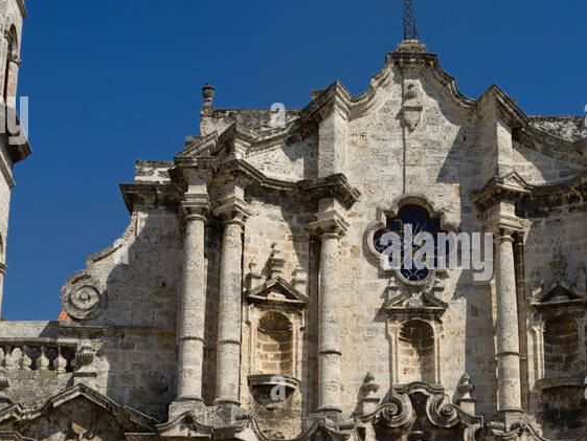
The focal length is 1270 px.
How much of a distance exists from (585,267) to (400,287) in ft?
12.4

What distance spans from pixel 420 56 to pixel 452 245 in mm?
4328

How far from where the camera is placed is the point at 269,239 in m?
25.9

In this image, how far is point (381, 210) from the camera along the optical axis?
26341mm

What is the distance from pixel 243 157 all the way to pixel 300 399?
4993mm

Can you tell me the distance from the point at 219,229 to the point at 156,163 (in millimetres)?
2337

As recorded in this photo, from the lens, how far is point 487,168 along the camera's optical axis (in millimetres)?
26477

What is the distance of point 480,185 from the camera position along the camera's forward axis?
2642 cm

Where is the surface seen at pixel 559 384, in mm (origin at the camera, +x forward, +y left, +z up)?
(24281, -5165, -3194)

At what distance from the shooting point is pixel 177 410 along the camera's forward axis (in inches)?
917

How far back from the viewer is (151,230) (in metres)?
26.3

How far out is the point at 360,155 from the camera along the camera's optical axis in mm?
26900

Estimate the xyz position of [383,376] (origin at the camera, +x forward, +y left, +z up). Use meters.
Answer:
(24.99, -1.77, -3.08)

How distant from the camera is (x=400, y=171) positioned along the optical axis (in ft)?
87.6

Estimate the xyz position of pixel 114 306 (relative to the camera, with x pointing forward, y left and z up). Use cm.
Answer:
(2546, 349, -170)

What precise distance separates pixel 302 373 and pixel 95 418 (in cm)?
403

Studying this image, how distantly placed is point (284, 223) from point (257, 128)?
7.74 ft

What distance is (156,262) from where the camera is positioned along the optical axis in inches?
1020
